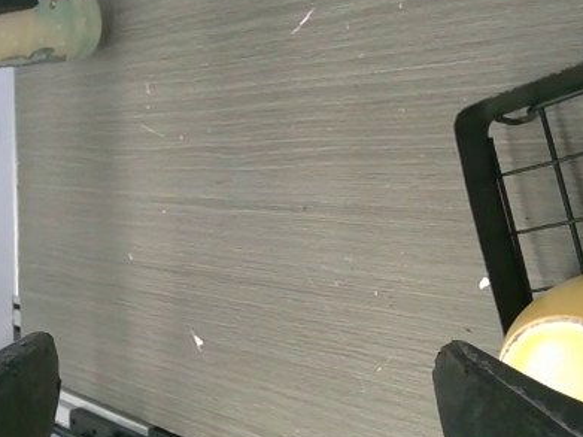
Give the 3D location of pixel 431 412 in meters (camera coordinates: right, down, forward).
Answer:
(0.098, 0.137, 0.449)

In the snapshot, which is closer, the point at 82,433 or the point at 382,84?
the point at 382,84

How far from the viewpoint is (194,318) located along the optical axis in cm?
59.4

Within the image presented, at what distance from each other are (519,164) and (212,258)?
10.94 inches

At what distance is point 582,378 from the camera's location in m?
0.266

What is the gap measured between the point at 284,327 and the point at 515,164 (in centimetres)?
22.3

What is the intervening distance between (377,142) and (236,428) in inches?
11.14

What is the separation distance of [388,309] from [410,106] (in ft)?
0.471

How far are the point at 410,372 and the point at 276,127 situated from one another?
218 mm

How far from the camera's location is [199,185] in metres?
0.585

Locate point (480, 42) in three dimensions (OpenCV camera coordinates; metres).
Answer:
(0.119, -0.111, 0.425)

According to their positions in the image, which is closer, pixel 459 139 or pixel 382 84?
pixel 459 139

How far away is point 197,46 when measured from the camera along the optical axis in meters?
0.581

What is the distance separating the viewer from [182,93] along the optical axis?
23.38 inches

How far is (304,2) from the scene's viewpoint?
1.667 feet

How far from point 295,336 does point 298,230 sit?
86mm

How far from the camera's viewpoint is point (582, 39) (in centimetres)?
38.9

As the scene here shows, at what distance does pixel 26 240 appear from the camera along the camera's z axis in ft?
2.534

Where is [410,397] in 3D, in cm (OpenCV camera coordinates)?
(8.5, 12.9, 45.9)

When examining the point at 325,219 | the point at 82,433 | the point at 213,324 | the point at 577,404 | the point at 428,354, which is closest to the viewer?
the point at 577,404

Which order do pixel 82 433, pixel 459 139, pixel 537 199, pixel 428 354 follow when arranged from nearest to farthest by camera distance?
pixel 459 139 < pixel 537 199 < pixel 428 354 < pixel 82 433

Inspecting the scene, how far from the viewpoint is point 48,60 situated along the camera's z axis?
615mm
